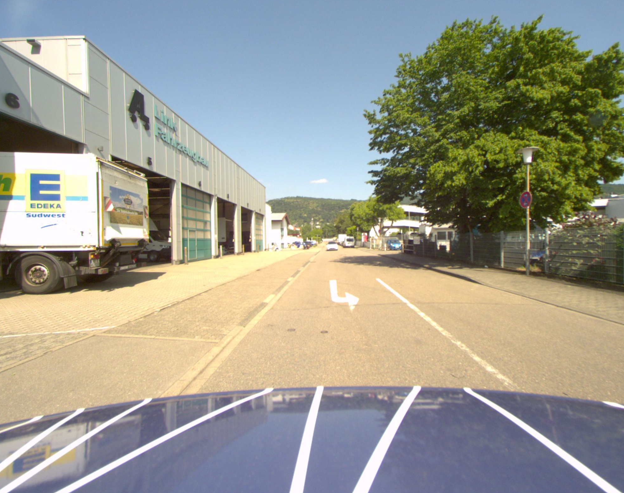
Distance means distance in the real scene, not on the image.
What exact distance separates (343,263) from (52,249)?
51.5 feet

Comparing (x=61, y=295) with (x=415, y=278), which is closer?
(x=61, y=295)

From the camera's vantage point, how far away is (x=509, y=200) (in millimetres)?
11661

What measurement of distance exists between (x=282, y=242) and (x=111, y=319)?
147 feet

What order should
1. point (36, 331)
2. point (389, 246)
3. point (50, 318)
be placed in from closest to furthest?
point (36, 331) → point (50, 318) → point (389, 246)

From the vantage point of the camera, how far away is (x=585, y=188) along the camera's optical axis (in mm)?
12097

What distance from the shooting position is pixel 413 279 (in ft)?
37.7

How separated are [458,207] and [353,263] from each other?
7688mm

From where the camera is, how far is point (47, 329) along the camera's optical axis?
5.37 meters

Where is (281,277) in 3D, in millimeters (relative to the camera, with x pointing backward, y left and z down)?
(-13003, 1365, 1381)

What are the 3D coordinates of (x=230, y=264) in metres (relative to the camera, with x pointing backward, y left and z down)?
(-18.07, 5.04, 1.14)

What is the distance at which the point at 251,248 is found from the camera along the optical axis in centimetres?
3958

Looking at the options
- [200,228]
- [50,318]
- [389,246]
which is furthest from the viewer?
[389,246]

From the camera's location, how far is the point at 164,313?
6.48 metres

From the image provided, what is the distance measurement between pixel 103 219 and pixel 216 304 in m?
3.74

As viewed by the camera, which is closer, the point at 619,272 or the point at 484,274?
the point at 619,272

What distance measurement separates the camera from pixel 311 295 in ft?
28.6

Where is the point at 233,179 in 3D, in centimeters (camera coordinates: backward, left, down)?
(-2579, 695, -599)

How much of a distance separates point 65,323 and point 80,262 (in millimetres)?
3024

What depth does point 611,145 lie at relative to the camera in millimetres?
11974

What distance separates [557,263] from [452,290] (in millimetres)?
3589

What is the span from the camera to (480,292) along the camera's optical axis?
884 centimetres

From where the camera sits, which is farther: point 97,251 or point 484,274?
point 484,274
